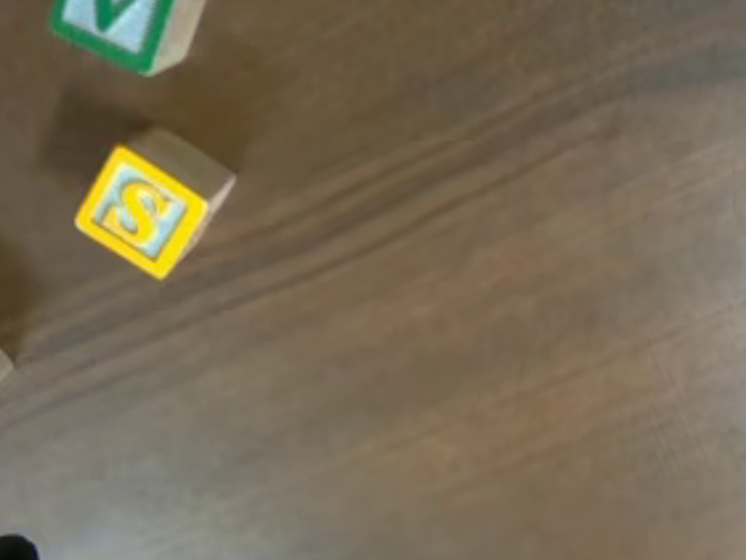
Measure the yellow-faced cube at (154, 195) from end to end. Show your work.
Real size ≈ 3.8 cm
Edge pixels: (117, 251), (187, 148)
Size in pixels = √((187 - 117)² + (251 - 148)²) = 125 px
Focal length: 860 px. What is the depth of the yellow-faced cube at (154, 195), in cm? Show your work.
Depth = focal length × real size / size in pixels = 860 × 3.8 / 125 = 26.1 cm
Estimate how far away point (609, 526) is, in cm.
33.0
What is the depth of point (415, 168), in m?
0.28
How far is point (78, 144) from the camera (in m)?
0.28
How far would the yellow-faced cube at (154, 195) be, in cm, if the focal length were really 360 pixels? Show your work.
Depth = focal length × real size / size in pixels = 360 × 3.8 / 125 = 10.9 cm
